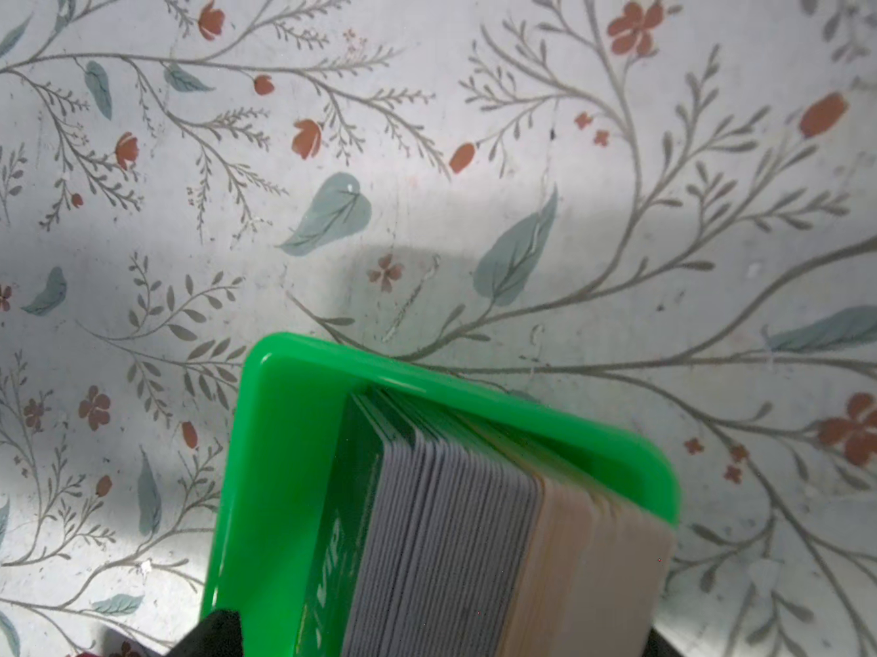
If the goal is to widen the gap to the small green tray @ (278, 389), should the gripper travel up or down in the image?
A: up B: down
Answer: B
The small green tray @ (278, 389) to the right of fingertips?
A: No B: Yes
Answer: A
